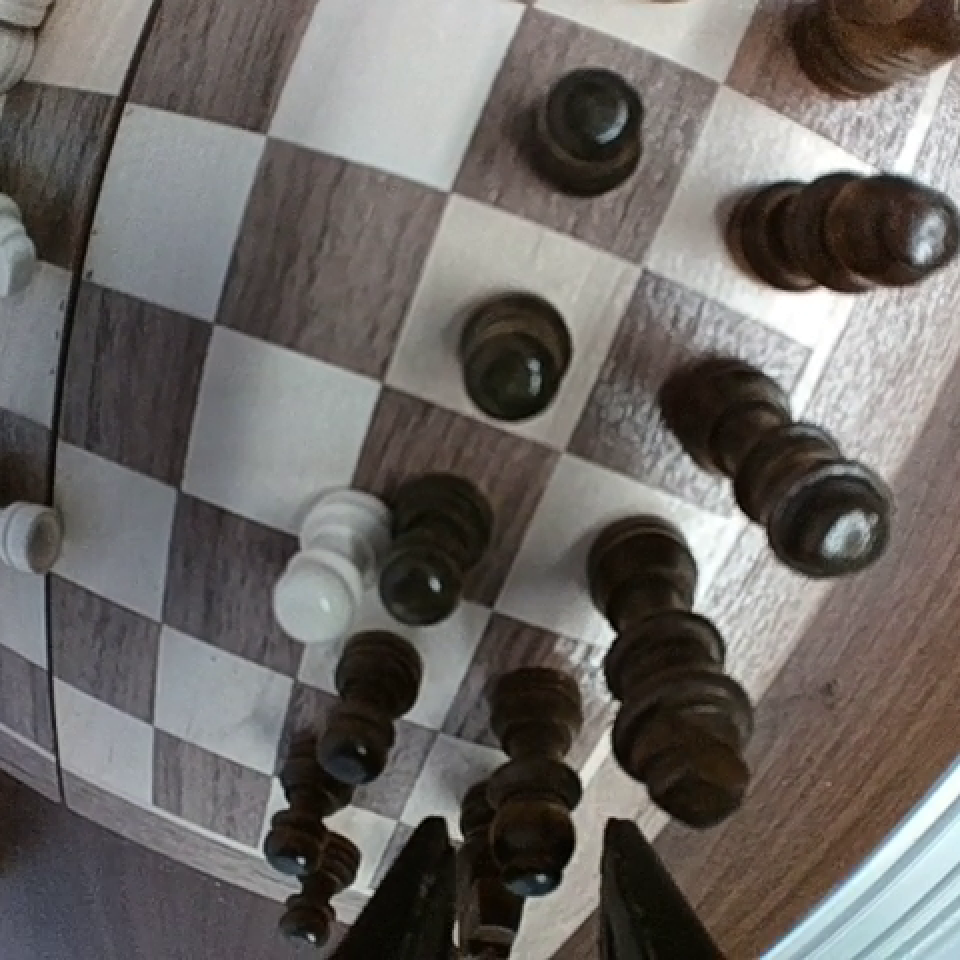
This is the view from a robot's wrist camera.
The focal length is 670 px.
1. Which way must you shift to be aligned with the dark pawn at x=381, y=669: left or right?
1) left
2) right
1)
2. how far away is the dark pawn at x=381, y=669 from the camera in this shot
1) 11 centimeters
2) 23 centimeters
1)
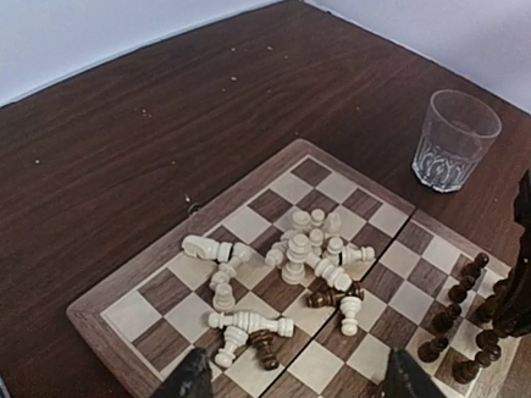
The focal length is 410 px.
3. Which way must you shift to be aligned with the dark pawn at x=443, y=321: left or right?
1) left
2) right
2)
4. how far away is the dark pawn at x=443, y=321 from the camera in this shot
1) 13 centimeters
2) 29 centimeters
2)
